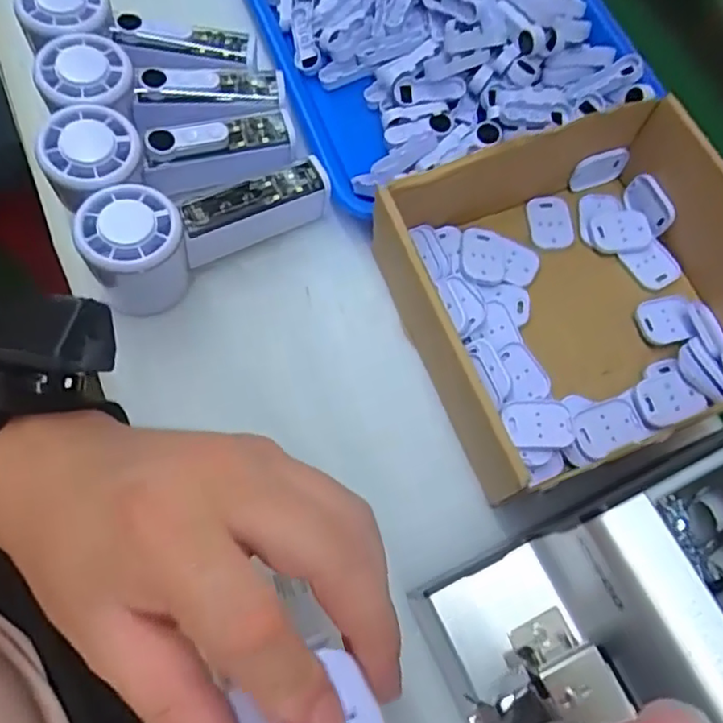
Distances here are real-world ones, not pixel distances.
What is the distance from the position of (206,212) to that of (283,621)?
0.891ft

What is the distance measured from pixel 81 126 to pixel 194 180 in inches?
2.72

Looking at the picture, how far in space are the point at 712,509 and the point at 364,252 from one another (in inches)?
9.44

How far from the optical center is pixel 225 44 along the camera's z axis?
42.4 cm

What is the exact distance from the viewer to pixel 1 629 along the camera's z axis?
1.092 ft

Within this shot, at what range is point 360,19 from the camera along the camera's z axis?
45.8 centimetres

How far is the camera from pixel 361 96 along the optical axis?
0.449 m

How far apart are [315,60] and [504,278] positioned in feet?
0.716

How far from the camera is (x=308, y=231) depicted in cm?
40.0

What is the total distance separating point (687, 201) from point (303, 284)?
0.250 metres

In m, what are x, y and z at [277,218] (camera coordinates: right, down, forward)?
(-0.053, -0.090, 0.386)

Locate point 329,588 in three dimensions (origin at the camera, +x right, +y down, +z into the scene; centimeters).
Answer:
(-0.9, 6.7, 17.8)

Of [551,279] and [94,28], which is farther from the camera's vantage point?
[551,279]

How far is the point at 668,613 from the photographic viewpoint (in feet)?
0.671

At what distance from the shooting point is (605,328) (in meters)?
0.649

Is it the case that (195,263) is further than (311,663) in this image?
Yes

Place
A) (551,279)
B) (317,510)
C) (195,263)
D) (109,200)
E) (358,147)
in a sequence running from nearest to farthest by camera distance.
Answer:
(317,510)
(109,200)
(195,263)
(358,147)
(551,279)

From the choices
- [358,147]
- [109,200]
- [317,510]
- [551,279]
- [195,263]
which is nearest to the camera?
[317,510]

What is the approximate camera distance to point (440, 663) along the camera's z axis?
312 mm

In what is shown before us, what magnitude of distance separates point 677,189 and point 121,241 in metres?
0.339

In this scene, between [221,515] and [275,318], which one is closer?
[221,515]

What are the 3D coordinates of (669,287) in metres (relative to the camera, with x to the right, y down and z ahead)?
(0.202, -0.048, 0.400)

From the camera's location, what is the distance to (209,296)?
0.391m
